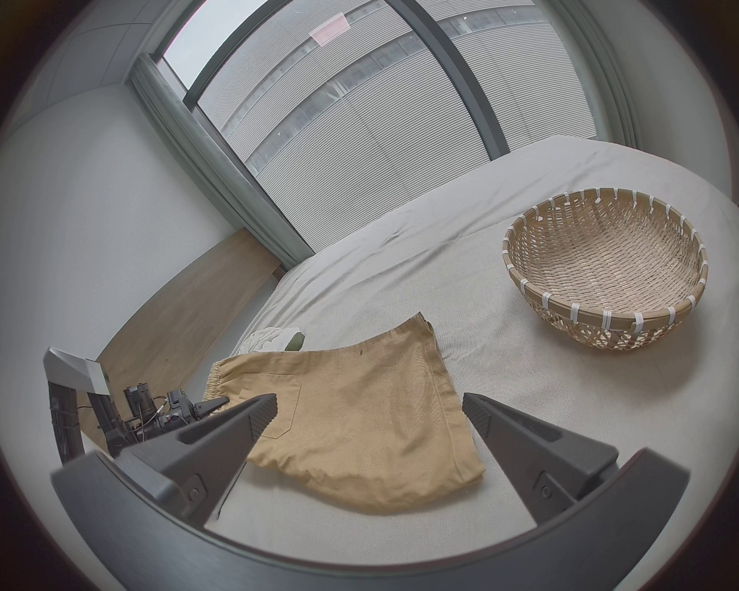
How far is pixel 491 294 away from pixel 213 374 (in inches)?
22.20

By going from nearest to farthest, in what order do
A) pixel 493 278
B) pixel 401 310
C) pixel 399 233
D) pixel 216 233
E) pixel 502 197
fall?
pixel 493 278
pixel 401 310
pixel 502 197
pixel 399 233
pixel 216 233

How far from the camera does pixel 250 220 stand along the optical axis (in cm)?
118.8

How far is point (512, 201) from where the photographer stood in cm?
42.8

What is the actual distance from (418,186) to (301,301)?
941 mm

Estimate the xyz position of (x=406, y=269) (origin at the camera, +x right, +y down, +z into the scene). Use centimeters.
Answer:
(9.4, -6.6, 48.3)

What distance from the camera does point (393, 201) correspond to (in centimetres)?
116.0

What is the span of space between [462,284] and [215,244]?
1.434m

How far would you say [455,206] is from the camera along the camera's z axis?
1.993ft

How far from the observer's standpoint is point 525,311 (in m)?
0.225

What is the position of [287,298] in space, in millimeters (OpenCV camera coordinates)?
(-390, 10, 923)

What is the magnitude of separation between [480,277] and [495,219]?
212mm

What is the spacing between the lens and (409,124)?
34.98 inches

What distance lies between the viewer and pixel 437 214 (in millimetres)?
644

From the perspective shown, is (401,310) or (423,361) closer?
(423,361)

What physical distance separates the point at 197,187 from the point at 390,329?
1665 mm

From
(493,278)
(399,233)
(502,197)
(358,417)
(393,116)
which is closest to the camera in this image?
(358,417)

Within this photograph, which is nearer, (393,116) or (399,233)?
(399,233)

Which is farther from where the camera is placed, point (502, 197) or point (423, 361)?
point (502, 197)

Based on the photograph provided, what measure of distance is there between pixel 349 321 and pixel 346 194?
1005 mm

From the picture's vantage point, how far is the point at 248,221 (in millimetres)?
1192

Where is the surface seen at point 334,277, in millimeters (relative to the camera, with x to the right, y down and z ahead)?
(-127, -71, 745)

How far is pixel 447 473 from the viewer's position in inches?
5.75
